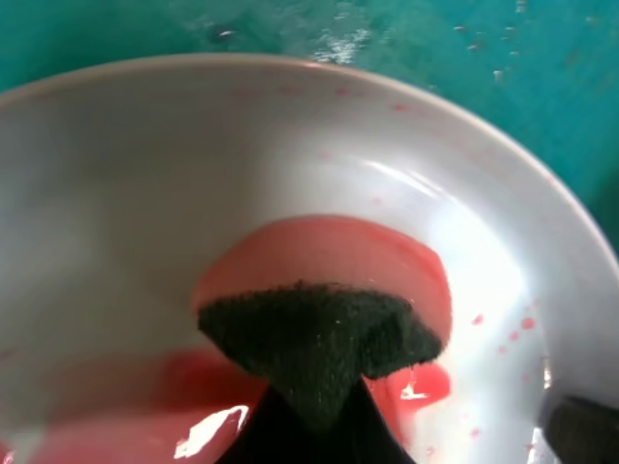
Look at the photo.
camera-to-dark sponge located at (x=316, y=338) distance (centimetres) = 7.8
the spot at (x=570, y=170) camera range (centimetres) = 10.0
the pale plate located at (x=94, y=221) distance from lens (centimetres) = 8.5
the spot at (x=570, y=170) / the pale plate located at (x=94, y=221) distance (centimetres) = 10.8
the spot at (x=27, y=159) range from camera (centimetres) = 7.8
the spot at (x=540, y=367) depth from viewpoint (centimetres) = 11.0
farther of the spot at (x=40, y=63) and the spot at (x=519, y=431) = spot at (x=519, y=431)
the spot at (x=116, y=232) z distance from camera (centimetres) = 8.7
